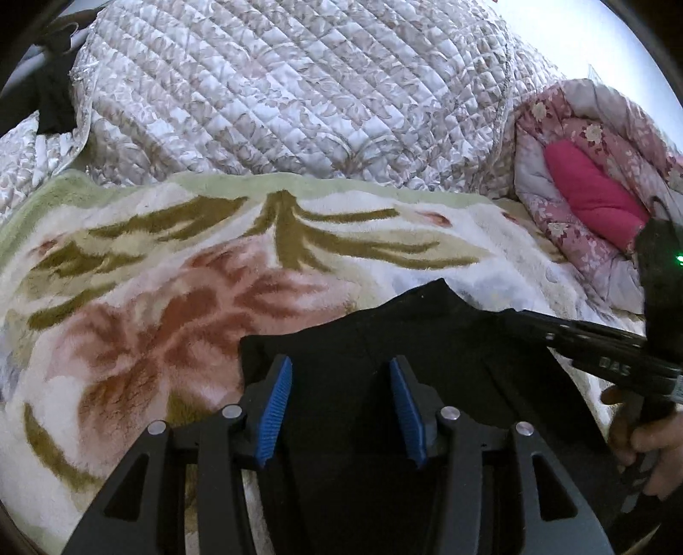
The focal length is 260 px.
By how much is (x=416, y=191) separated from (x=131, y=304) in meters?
0.418

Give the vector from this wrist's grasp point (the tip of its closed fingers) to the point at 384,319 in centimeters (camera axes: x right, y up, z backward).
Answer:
(2.7, 2.0, -1.8)

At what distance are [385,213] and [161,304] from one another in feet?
0.795

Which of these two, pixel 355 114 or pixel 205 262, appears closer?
pixel 205 262

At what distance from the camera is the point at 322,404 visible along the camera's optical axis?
11.1 centimetres

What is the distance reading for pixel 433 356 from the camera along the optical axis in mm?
132

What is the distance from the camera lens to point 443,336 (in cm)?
14.2

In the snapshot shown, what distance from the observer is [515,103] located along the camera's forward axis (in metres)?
0.333

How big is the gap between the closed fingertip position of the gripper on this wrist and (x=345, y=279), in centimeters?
9.6

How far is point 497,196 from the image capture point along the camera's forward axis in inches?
19.19

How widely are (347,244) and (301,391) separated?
171 millimetres

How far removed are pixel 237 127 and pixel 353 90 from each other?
187mm

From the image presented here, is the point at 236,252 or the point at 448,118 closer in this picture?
the point at 236,252

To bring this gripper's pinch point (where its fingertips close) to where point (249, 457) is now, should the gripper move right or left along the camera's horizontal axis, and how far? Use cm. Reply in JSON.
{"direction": "left", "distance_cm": 2.5}

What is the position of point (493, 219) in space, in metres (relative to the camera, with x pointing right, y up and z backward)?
(0.242, 0.114, -0.343)

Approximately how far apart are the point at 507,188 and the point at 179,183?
2.062 feet

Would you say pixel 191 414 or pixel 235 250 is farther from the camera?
pixel 235 250

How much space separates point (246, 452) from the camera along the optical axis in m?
0.062

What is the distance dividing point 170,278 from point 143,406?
4.38 inches

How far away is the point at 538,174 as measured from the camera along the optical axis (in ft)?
1.263

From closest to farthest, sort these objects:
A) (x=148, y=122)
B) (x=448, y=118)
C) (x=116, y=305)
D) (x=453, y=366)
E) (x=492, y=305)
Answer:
(x=453, y=366)
(x=116, y=305)
(x=492, y=305)
(x=148, y=122)
(x=448, y=118)

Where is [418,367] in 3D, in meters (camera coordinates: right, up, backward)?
(0.042, -0.038, -0.127)

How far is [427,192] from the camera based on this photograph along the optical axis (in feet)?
1.306

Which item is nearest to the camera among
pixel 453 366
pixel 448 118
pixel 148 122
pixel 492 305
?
pixel 453 366

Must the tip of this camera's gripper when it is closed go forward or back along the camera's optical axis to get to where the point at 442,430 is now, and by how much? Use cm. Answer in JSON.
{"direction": "back", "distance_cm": 6.2}

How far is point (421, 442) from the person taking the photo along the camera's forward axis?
0.066m

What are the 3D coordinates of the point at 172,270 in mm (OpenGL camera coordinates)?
(-142, 19, -192)
